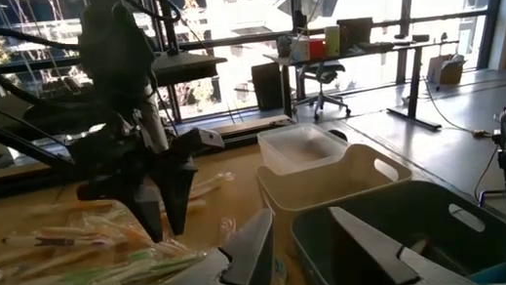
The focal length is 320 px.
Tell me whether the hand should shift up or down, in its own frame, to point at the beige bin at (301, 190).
Down.
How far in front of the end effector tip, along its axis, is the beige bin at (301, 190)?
37.7 cm.
